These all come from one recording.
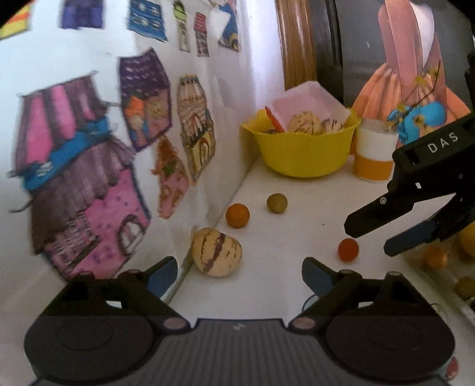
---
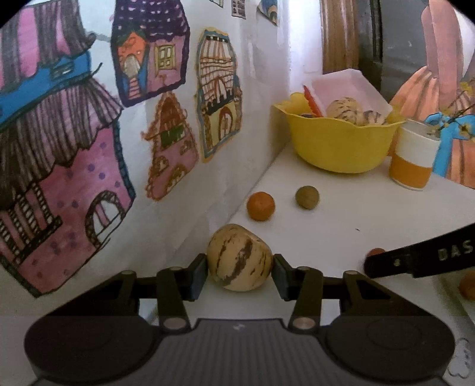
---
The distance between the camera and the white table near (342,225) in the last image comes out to 22.0 centimetres.
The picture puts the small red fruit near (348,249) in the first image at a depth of 20.0 centimetres.
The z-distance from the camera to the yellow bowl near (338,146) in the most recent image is 26.1 centimetres.
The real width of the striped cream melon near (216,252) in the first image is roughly 4.8 centimetres.
